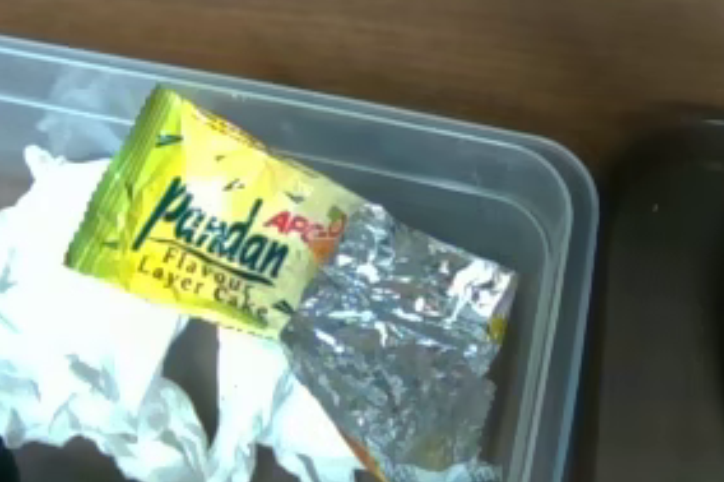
Q: Before I do anything, I need to know how wide the small yellow-green snack packet is. Measure in inches. Leave out the unit.
A: 2.5
